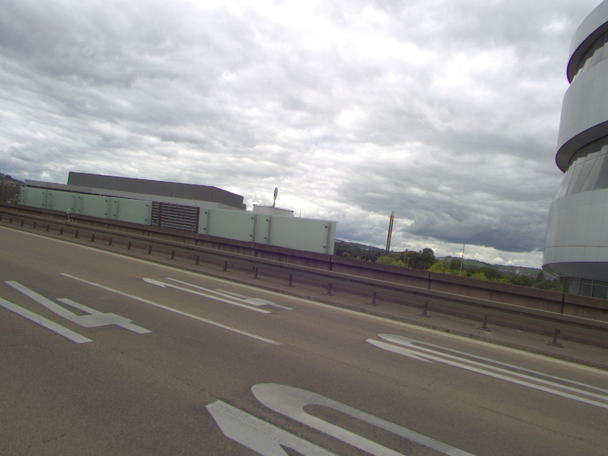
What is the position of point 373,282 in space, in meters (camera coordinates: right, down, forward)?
(1.74, 1.30, 9.29)

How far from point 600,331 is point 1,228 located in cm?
2311

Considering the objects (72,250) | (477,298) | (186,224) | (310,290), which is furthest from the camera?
(186,224)

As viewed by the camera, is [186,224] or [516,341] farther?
[186,224]

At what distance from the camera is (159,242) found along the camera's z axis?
548 inches

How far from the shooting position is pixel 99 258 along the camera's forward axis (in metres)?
12.2

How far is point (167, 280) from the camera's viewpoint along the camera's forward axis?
9.62 meters

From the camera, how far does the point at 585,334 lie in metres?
6.92

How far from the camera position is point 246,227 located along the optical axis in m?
13.5

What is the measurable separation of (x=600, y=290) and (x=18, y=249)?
4889 cm

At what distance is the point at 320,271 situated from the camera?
10.1 metres

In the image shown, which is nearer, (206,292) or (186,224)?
(206,292)

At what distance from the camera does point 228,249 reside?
13805 millimetres

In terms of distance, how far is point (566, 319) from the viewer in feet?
23.2

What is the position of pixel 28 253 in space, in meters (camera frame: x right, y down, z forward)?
(-8.01, 0.73, 11.17)

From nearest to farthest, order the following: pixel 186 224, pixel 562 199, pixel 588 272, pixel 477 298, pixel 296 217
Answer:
pixel 477 298 → pixel 296 217 → pixel 186 224 → pixel 588 272 → pixel 562 199

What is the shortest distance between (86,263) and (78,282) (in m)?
3.12

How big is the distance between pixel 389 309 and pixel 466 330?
193 cm

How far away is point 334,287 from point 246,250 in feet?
12.1

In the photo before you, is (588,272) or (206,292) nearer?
(206,292)

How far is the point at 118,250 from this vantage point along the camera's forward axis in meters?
14.8

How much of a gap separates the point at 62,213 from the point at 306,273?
630 inches

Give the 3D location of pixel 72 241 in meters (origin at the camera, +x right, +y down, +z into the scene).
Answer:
(-9.71, 0.54, 16.04)
